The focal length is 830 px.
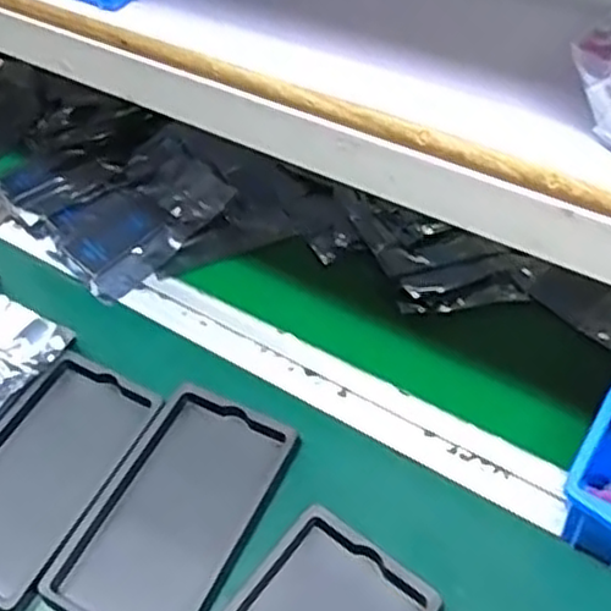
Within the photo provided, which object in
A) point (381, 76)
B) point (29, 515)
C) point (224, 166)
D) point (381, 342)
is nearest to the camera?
point (381, 76)

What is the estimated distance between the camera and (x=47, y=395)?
58.2 cm

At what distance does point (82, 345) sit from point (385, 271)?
232mm

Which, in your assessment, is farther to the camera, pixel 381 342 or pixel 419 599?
pixel 381 342

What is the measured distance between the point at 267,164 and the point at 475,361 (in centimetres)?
23.5

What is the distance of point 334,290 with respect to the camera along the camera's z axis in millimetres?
642

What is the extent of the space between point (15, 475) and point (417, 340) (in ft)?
0.96

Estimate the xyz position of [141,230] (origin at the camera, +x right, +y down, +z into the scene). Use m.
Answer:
(-0.136, -0.062, 0.675)

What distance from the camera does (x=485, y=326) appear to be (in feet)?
2.00

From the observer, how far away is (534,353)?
604 millimetres

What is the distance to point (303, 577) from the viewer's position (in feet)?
1.63

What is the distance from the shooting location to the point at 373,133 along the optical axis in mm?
422

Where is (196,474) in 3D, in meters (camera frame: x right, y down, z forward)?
(-0.070, 0.106, 0.534)

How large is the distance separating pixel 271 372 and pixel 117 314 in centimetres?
12.8

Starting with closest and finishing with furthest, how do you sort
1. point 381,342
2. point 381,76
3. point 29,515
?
point 381,76 < point 29,515 < point 381,342

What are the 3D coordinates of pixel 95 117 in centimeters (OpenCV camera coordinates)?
(-20.2, -18.0, 77.3)

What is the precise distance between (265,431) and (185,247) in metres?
0.19

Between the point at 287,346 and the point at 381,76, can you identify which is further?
the point at 287,346

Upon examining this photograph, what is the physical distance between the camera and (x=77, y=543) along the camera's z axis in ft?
1.68

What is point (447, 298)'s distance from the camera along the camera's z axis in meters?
0.62

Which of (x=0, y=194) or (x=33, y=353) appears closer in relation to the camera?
(x=33, y=353)

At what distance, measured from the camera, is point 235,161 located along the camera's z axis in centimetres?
69.6
